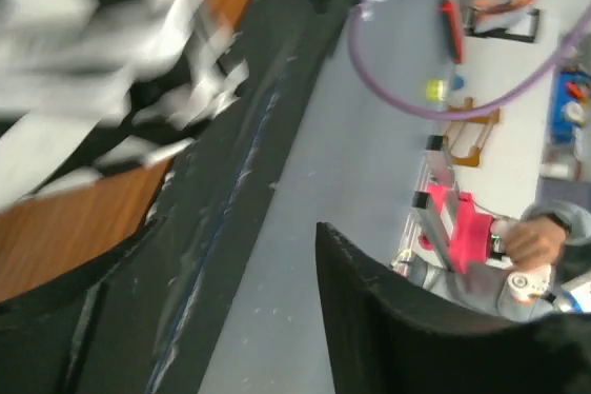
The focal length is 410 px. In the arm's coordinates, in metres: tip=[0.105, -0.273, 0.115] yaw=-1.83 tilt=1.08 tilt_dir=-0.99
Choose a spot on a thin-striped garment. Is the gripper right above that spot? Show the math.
Thin-striped garment: pixel (142, 72)
Going straight down, the gripper lands at: (86, 189)
Gap right in the picture ≈ -0.024 m (as if seen from straight overhead; perspective puts the point's pixel right of the landing spot)
Gap up in the picture ≈ 0.054 m
Picture right, in the arm's axes = (cos(yaw), sin(yaw)) = (cos(-1.83), sin(-1.83)) = (-0.256, -0.967)
Picture up, in the arm's axes = (-sin(yaw), cos(yaw)) = (0.967, -0.256)
Move = gap right · picture right + gap up · picture up = -0.024 · (-0.256, -0.967) + 0.054 · (0.967, -0.256) = (0.058, 0.009) m
New position = tip + move = (0.105, -0.273) + (0.058, 0.009) = (0.163, -0.264) m
Distance to move = √(0.058² + 0.009²) = 0.059 m
Lined up (within 0.02 m)? 0.059 ≥ 0.02, so no
